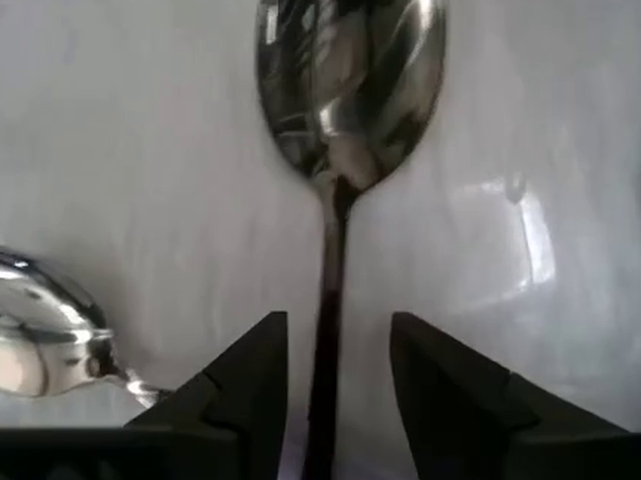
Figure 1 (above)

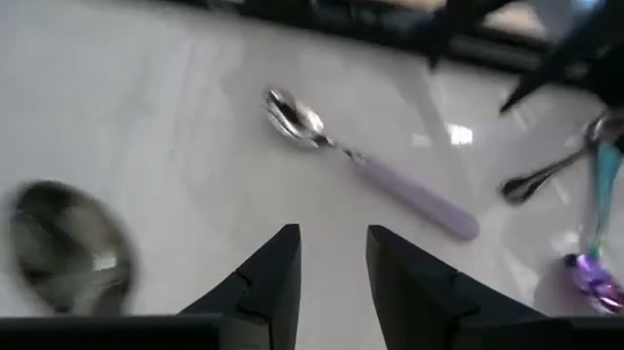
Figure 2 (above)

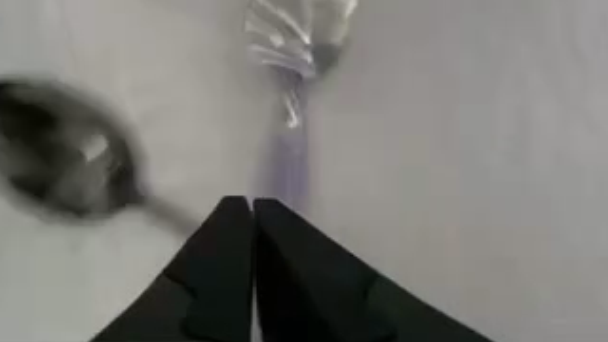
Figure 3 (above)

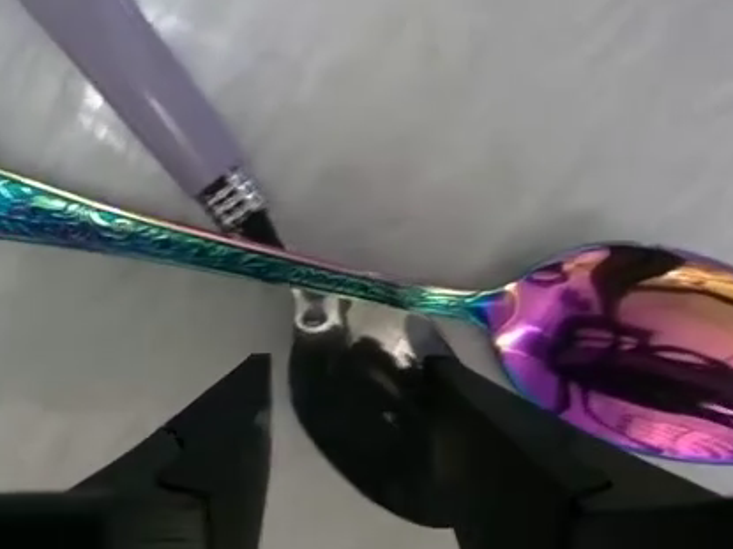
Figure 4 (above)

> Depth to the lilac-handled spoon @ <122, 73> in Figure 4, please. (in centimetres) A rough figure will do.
10 cm
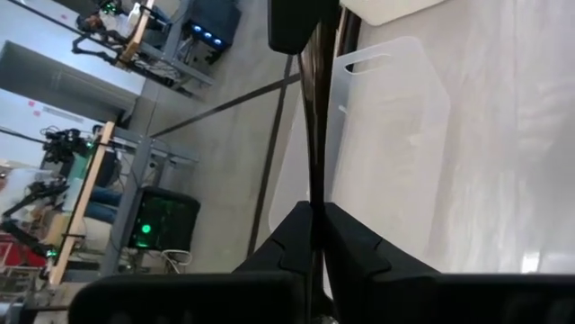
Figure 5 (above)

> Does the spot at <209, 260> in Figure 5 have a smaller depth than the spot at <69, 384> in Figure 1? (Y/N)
N
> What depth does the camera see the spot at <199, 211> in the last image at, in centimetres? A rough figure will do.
260 cm
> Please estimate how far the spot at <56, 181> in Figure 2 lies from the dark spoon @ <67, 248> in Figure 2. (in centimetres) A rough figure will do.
6 cm
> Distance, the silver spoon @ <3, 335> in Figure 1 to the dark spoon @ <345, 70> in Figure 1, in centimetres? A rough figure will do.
10 cm
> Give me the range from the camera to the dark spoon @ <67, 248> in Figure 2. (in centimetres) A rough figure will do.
15 cm
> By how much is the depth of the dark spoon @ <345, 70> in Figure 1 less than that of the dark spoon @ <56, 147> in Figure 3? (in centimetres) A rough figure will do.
10 cm
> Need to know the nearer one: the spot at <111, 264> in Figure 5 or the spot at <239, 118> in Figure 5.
the spot at <111, 264> in Figure 5
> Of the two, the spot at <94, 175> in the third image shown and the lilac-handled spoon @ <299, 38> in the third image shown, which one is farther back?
the lilac-handled spoon @ <299, 38> in the third image shown
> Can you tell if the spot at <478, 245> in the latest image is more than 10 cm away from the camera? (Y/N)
Y
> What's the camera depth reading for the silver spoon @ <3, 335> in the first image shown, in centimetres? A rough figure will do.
11 cm
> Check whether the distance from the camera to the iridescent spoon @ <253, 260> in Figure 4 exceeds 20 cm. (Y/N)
N
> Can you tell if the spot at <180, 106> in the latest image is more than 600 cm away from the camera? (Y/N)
N
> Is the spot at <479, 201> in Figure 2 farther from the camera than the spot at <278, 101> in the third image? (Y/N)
Y
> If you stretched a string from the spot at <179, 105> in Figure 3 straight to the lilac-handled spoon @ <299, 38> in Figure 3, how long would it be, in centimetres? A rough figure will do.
5 cm
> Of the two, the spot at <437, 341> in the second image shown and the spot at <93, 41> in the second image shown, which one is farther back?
the spot at <93, 41> in the second image shown
